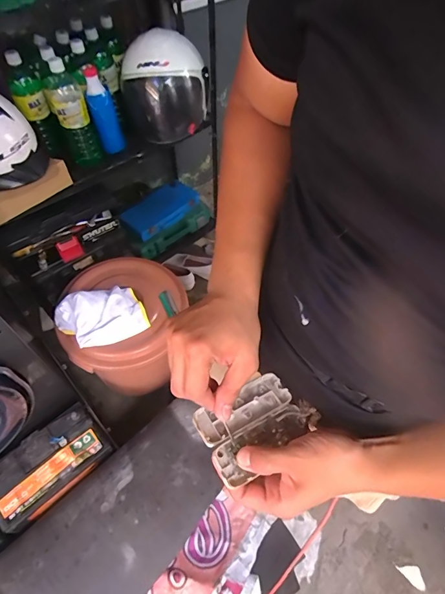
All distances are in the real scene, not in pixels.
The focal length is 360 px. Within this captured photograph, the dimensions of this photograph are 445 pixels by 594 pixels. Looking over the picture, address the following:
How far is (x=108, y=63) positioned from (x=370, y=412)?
109.3cm

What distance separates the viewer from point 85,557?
83.5 cm

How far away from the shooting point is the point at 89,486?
0.960 meters

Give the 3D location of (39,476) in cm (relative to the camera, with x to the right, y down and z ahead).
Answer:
(-47.7, 46.8, 94.4)

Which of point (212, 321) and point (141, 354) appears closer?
point (212, 321)

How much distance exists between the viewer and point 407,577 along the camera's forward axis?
1.056 metres

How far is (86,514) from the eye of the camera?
905 millimetres

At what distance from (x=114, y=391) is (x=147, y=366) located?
38.8cm

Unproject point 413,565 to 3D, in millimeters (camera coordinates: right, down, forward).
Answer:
(564, 793, 1067)

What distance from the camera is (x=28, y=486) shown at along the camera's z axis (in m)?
0.930

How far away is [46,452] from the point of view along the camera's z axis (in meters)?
0.978

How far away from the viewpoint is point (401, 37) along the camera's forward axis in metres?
0.192

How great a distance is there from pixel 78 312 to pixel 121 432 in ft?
1.636

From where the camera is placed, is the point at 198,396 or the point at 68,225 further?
the point at 68,225

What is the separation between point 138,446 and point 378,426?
80.1cm

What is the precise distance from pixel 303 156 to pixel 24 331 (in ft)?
4.481

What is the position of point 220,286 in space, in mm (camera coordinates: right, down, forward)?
(-2, -11, 384)

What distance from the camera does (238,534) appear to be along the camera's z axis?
1.032 metres

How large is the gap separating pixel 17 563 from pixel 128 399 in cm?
54.0

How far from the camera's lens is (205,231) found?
4.881 feet

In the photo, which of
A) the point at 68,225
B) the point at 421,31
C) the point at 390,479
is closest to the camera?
the point at 421,31

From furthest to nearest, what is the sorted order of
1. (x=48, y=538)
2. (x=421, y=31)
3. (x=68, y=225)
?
(x=68, y=225)
(x=48, y=538)
(x=421, y=31)

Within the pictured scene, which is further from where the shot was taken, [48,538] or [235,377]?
[48,538]
